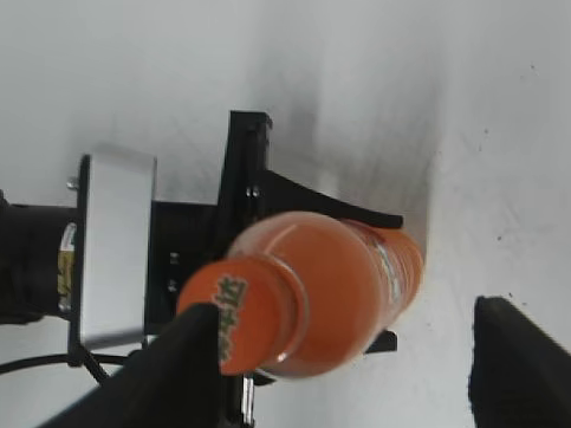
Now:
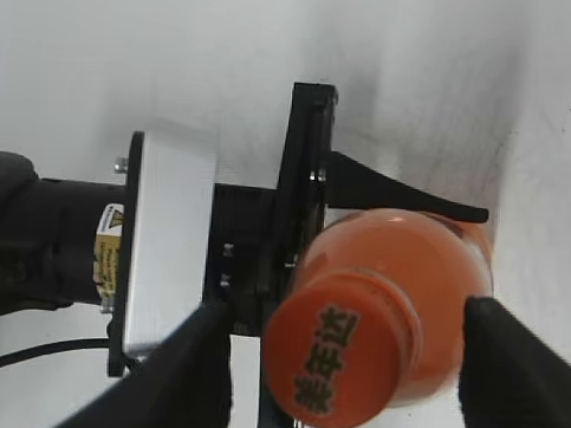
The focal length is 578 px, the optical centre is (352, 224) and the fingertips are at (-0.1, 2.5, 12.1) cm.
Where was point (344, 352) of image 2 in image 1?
[237, 311]
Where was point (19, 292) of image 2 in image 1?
out of view
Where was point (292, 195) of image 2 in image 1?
[231, 210]
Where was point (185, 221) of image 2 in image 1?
[128, 228]
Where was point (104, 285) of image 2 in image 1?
[68, 296]
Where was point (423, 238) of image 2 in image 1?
[321, 231]
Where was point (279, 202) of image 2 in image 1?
[220, 216]
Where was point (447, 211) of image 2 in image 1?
[366, 218]
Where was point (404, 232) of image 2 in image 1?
[303, 226]
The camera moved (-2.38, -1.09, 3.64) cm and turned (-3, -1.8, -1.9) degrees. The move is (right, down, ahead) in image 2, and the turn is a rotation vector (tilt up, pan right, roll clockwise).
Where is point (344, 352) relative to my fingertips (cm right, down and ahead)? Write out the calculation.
In image 1: (237, 311)
Lens distortion: small
Corrected for the turn = (237, 311) rotated by (3, 1.8, 1.9) degrees = (254, 276)
Disparity in x = 254 − 344 = -90 px
Pixels from centre = 254 − 352 = -98 px
Depth = (focal length × move right − pixels from centre × move ahead) ÷ disparity = (578 × (-2.38) − (-98) × 3.64) ÷ (-90) = (-1375.64 − (-356.72)) ÷ (-90) = -1018.92 ÷ (-90) = 11.3 cm
Right of the camera = (x − centre x) × depth ÷ focal length = (344 − 352) × 11.3 ÷ 578 = -0.2 cm
Down from the camera = (y − centre y) × depth ÷ focal length = (352 − 224) × 11.3 ÷ 578 = 2.5 cm
Offset = (right, down, depth) − fingertips = (-0.2, 2.5, 11.3) − (-0.1, 2.5, 12.1) = (-0.1, 0.0, -0.8) cm
Would the fingertips close on that exact spot? yes
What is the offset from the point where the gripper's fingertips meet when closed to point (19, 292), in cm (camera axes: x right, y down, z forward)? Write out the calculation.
In image 1: out of view, so can't triangulate
Depth ≈ 25.7 cm
Right of the camera ≈ -14.6 cm
Down from the camera ≈ 3.0 cm
Offset = (right, down, depth) − fingertips = (-14.6, 3.0, 25.7) − (-0.1, 2.5, 12.1) = (-14.5, 0.5, 13.6) cm
Would the fingertips close on that exact spot? no
